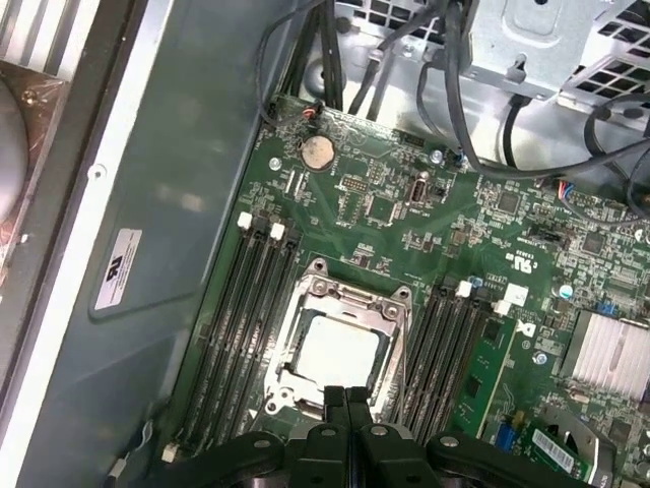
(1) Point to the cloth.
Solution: I'd need a view that shows the cloth, and this one doesn't.
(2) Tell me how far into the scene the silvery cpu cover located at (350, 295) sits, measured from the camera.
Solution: 24.6 cm.
